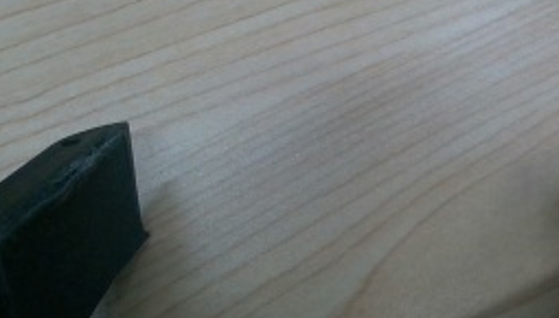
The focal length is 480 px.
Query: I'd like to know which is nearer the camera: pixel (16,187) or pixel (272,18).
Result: pixel (16,187)
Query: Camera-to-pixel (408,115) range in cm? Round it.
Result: 11 centimetres
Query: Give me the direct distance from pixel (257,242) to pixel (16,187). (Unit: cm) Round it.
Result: 5 centimetres
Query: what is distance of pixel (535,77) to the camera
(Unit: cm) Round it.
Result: 11 centimetres
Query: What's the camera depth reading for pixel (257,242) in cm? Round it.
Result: 10 centimetres
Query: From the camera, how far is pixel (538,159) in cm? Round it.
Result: 10 centimetres
